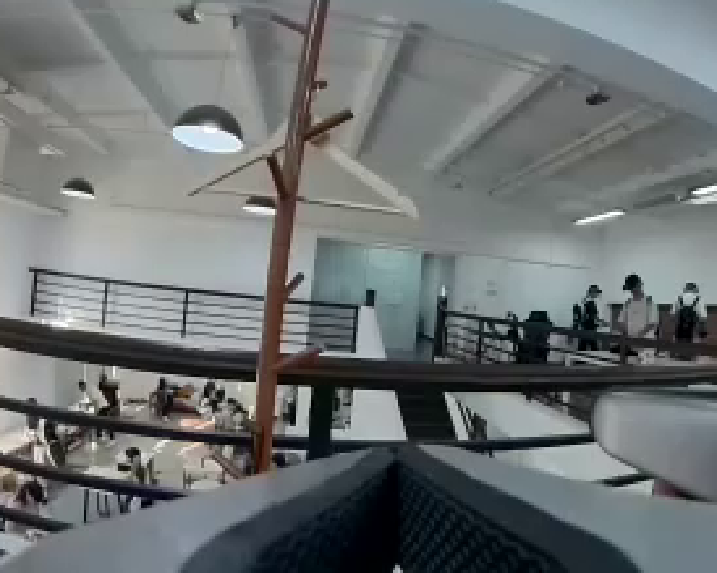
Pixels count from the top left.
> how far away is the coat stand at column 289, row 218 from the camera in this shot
It's roughly 64.2 cm from the lens.
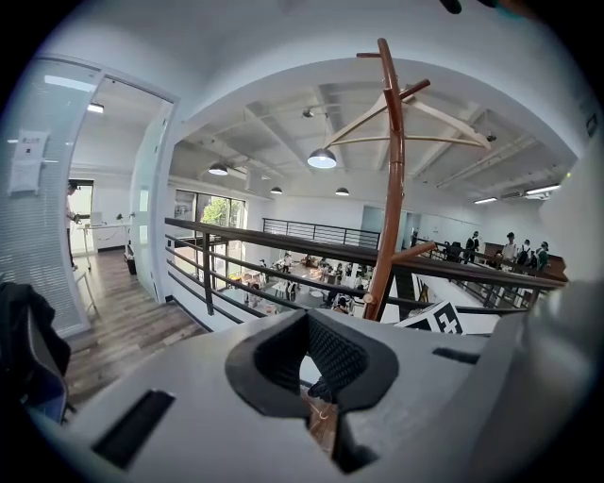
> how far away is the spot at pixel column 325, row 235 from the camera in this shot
It's roughly 624.6 cm from the lens.
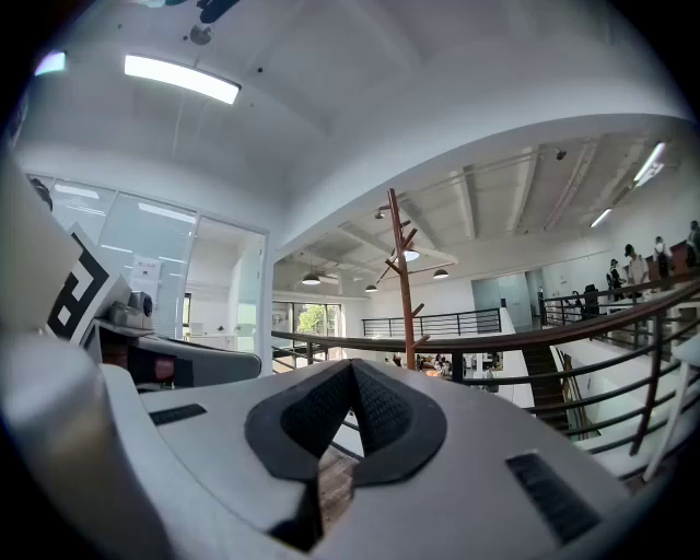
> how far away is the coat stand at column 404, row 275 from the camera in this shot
It's roughly 63.2 cm from the lens.
